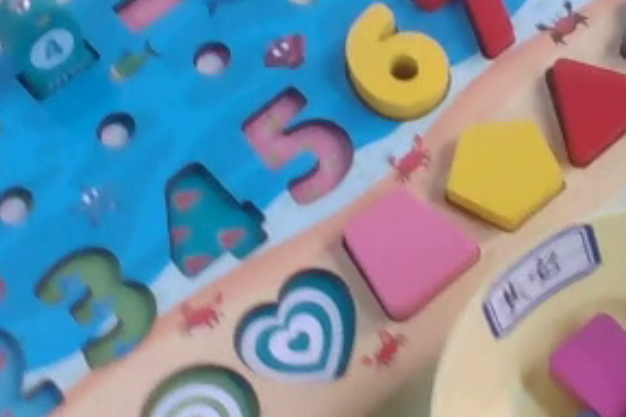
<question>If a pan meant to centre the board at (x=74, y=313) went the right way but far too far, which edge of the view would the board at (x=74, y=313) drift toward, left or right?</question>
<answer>Right.</answer>
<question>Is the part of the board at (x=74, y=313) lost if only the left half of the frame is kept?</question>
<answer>No.</answer>
